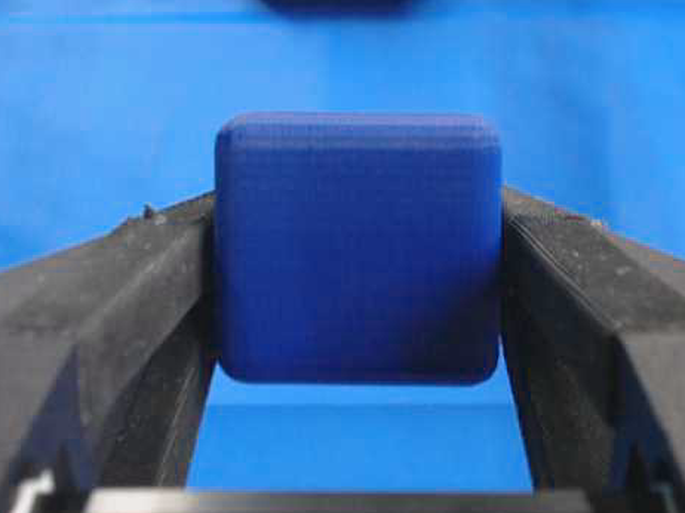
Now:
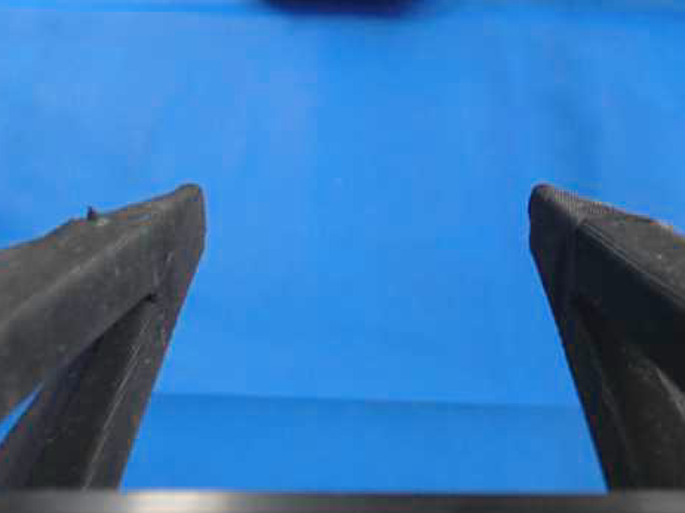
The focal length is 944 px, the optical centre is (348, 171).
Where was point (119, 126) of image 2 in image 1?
[126, 140]
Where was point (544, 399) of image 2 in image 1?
hidden
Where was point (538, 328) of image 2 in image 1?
hidden
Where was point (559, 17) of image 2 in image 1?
[563, 10]
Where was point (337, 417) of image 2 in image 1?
[352, 423]
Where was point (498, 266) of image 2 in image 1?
hidden
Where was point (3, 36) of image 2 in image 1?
[8, 54]
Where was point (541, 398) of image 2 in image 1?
hidden
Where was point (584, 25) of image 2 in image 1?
[589, 18]
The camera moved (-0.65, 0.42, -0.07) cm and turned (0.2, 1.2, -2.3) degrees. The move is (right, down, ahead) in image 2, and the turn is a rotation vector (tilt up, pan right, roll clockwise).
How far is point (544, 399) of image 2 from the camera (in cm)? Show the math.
Match in image 1: hidden, so can't triangulate
Depth by eye ≈ 42.8 cm
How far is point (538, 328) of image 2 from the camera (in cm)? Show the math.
Match in image 1: hidden, so can't triangulate
Depth by eye ≈ 45.2 cm
